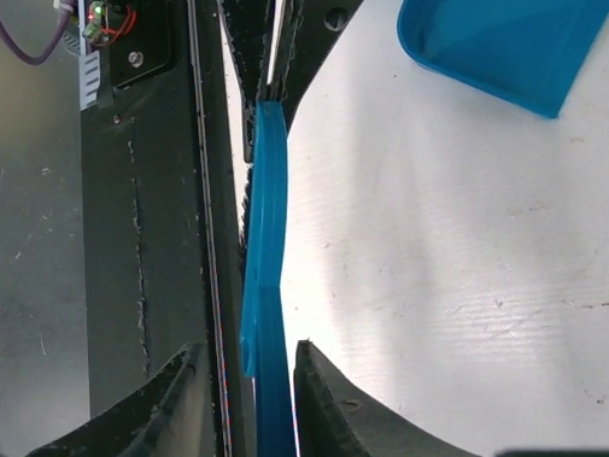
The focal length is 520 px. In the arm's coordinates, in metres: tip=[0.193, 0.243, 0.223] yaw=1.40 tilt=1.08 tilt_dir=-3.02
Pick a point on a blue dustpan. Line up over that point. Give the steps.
Blue dustpan: pixel (509, 45)
Where the gripper would land: (249, 350)
Offset right in the picture ≈ 0.072 m
Offset up in the picture ≈ 0.188 m
Picture right, in the arm's axes = (cos(yaw), sin(yaw)) = (cos(1.40), sin(1.40)) = (0.170, 0.985)
Picture up, in the arm's axes = (-sin(yaw), cos(yaw)) = (-0.985, 0.170)
Move = offset right · picture right + offset up · picture up = 0.072 · (0.170, 0.985) + 0.188 · (-0.985, 0.170) = (-0.173, 0.103) m
Target = tip + move = (0.193, 0.243) + (-0.173, 0.103) = (0.020, 0.346) m
Length of the move = √((-0.173)² + 0.103²) = 0.201 m
Already lined up (within 0.02 m)? 0.201 ≥ 0.02, so no
